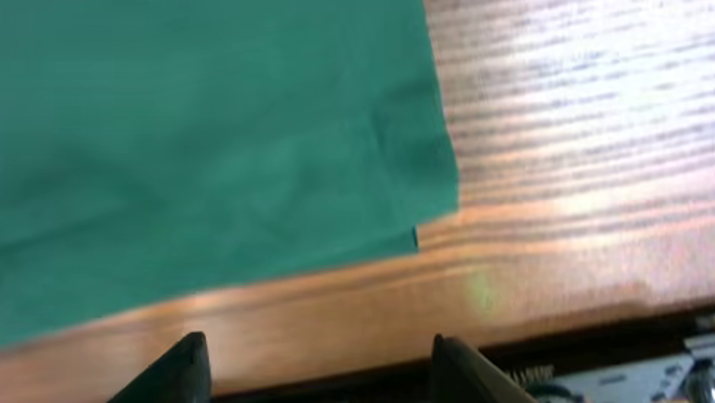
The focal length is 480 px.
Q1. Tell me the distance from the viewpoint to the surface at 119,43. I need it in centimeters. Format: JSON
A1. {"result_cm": 14.0}

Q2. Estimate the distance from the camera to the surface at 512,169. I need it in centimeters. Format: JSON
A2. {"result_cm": 19.8}

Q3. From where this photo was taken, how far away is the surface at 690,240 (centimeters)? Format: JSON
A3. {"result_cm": 24.7}

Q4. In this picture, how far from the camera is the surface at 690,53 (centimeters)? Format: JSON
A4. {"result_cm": 16.9}

